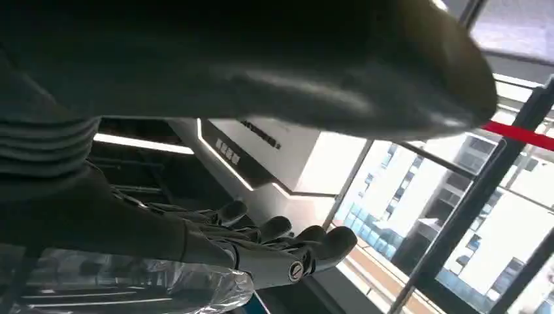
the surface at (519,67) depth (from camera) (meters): 2.35
